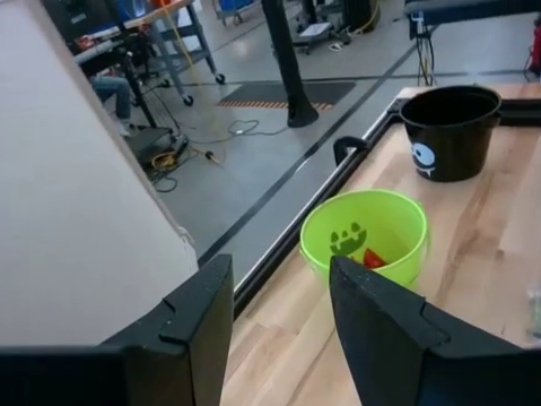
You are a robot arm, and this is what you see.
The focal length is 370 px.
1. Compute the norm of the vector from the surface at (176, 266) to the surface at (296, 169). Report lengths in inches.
87.8 in
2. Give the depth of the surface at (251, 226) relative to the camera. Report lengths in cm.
209.0 cm
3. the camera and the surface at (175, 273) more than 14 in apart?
nope
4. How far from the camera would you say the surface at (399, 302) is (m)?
0.076 m
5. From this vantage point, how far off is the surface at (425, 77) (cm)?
125.0 cm
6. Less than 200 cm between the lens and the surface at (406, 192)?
yep
